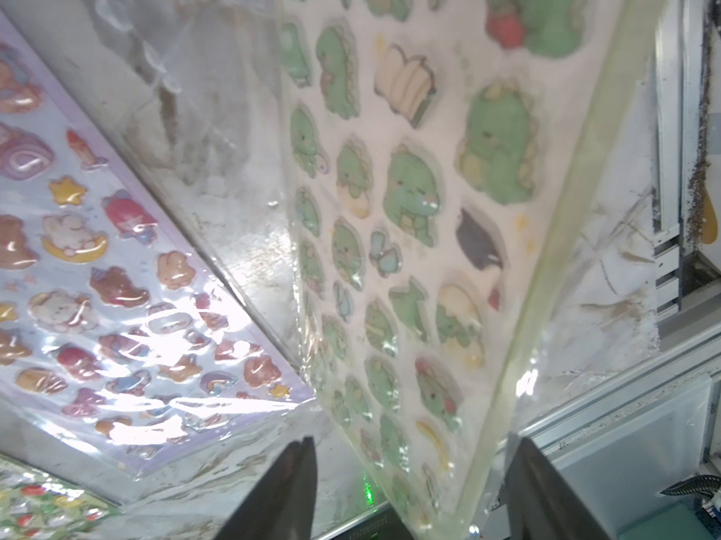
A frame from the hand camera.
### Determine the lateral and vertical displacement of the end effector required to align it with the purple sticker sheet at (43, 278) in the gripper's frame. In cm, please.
In gripper coordinates, pointing the fingers straight at the purple sticker sheet at (43, 278) calls for a shift of 12.5 centimeters to the left and 2.1 centimeters up.

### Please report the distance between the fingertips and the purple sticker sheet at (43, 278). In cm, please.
Straight-line range from the fingertips to the purple sticker sheet at (43, 278): 13.5 centimeters.

